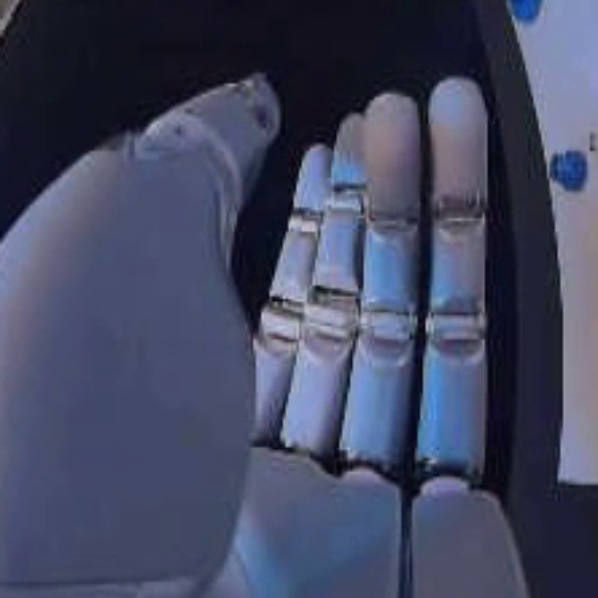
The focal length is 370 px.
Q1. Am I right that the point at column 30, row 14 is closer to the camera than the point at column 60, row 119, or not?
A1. no

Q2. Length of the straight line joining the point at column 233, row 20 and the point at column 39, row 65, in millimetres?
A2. 682 millimetres

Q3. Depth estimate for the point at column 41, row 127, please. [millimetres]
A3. 814 millimetres

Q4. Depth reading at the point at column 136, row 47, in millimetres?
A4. 860 millimetres

